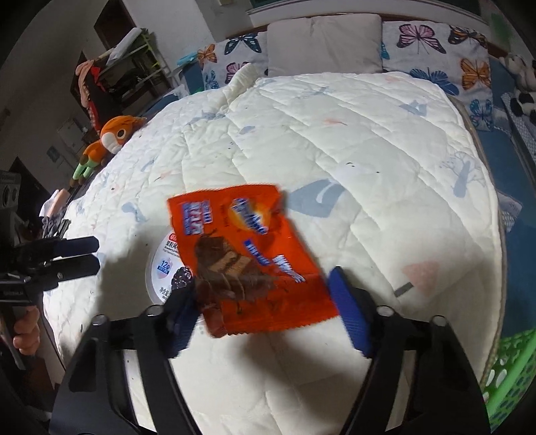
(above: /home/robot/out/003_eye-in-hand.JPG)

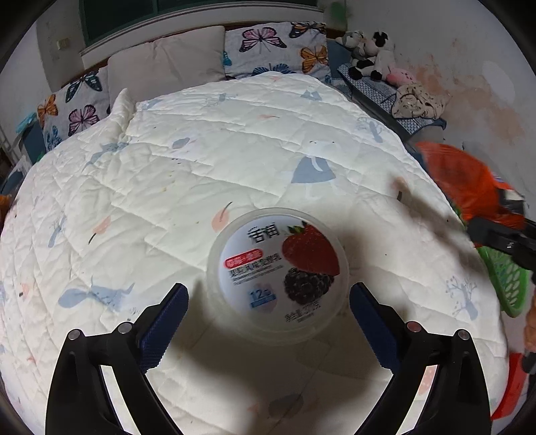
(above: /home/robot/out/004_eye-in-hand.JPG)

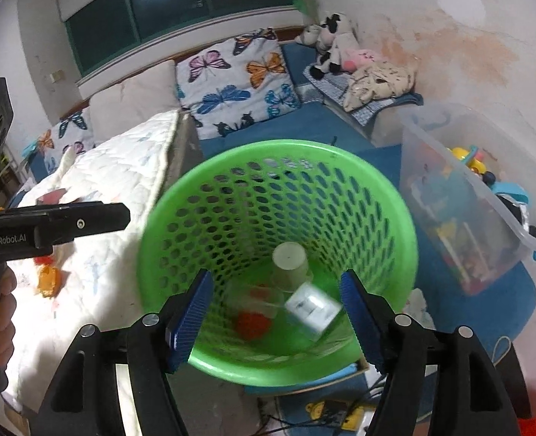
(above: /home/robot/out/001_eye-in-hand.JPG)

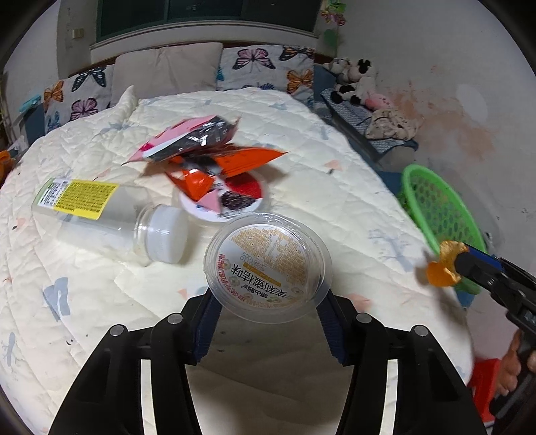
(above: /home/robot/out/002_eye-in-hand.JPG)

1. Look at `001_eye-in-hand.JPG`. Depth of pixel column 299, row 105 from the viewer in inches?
approximately 44.8 inches
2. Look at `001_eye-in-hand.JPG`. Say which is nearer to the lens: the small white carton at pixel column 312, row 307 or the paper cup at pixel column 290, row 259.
the small white carton
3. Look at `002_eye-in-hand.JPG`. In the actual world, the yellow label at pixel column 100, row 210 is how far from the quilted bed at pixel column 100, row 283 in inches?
approximately 2.5 inches
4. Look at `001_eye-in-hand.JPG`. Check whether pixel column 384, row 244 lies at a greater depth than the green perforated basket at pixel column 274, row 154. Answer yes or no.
no
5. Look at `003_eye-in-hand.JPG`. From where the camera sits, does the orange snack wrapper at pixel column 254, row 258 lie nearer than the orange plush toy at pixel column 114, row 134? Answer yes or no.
yes
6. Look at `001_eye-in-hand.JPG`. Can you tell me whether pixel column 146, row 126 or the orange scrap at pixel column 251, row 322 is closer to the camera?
the orange scrap at pixel column 251, row 322
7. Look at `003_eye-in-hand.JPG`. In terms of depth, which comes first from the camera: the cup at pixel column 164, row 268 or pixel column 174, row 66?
the cup at pixel column 164, row 268
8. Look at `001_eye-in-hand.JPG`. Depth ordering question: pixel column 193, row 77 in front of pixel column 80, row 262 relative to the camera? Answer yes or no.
no
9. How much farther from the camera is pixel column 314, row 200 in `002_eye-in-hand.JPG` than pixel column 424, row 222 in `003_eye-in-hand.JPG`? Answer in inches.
3.8 inches
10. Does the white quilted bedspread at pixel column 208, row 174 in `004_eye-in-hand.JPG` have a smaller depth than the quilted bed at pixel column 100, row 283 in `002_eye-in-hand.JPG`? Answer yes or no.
no
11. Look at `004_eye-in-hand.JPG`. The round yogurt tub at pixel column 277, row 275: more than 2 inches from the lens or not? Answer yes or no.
yes
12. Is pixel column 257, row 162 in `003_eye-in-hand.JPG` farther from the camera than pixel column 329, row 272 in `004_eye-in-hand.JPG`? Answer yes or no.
yes
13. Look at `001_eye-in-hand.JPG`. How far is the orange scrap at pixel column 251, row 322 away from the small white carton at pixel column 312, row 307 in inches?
approximately 4.3 inches
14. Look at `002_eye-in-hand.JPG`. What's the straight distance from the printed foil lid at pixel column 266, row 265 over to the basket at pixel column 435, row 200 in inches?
approximately 17.9 inches
